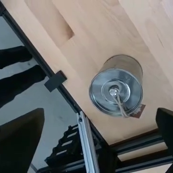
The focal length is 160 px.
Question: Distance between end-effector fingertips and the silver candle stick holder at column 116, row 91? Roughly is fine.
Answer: About 0.11 m

